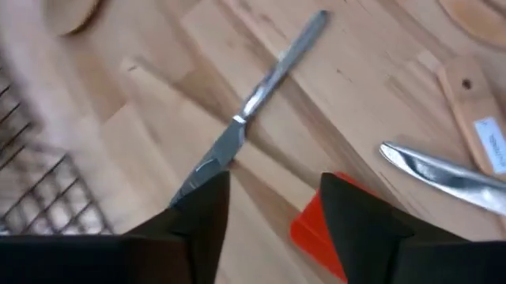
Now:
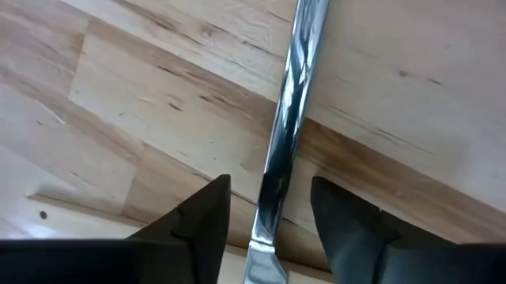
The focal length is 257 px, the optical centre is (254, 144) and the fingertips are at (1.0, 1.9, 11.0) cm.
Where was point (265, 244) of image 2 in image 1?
[241, 118]
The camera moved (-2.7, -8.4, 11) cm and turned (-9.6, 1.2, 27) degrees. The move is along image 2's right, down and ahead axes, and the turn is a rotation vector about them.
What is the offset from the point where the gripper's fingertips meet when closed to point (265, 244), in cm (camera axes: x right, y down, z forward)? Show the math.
In image 1: (241, 118)
Lens distortion: small
Corrected for the turn = (241, 118) rotated by (9.6, -1.2, -27) degrees = (214, 85)
Shift in y = 85 - 244 = -159 px
Pixels from centre = 85 - 144 = -59 px
Depth = (focal length · move down - pixels from centre · move ahead) / shift = (257 · (-8.4) - (-59) · 11) / (-159) = (-2158.8 - (-649)) / (-159) = -1509.8 / (-159) = 9.5 cm
Right of the camera = (x - centre x) · depth / focal length = (265 - 254) · 9.5 / 257 = 0.4 cm
Down from the camera = (y - centre y) · depth / focal length = (244 - 144) · 9.5 / 257 = 3.7 cm
From the fingertips = (right, down, depth) - fingertips = (0.4, 3.7, 9.5) - (1.0, 1.9, 11.0) = (-0.6, 1.8, -1.5) cm
If I closed now, would that point be between the fingertips? maybe
